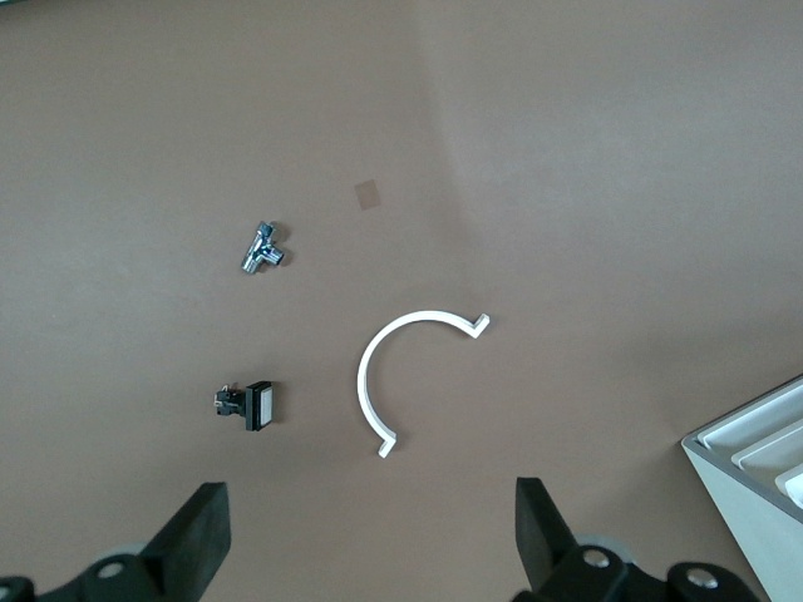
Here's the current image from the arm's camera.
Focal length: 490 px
(1) In order to align with the white curved clip at 474,329, should the arm translate left or right?
Solution: right
(2) How far away does the white curved clip at 474,329 sit from the point where this was shot? [centimetres] Digits only.
Solution: 53.9
